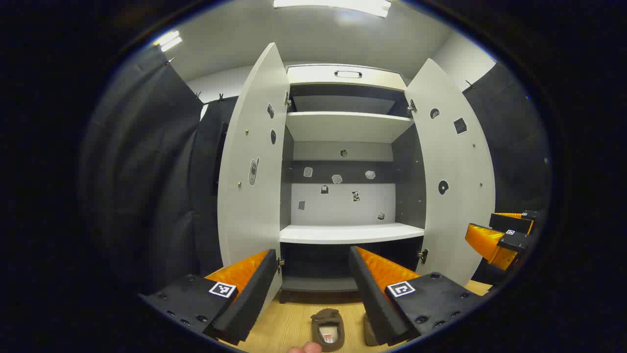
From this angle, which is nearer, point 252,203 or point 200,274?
point 252,203

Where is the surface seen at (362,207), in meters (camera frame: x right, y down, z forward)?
(0.239, 0.150, 0.709)

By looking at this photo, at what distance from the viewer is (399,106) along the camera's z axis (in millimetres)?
543

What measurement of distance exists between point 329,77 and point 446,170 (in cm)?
57.1

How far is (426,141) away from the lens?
1.312 feet

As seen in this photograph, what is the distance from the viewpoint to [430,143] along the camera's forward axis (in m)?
0.377

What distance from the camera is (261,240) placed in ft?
0.992

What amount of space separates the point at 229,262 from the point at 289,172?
1.771ft

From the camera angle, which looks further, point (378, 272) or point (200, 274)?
point (200, 274)

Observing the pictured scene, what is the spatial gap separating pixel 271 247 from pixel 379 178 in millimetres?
598

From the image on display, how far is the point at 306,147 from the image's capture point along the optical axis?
2.500 ft

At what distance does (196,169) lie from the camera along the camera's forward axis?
847 millimetres

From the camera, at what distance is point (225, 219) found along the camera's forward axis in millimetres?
185

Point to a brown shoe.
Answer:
(327,329)

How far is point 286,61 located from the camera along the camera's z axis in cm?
138.5

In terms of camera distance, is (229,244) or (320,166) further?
(320,166)

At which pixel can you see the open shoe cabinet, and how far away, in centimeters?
(343, 127), 61.0 centimeters

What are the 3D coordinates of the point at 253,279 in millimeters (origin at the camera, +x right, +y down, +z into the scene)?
(-44, 85, 89)

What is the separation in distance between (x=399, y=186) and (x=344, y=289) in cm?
54.3
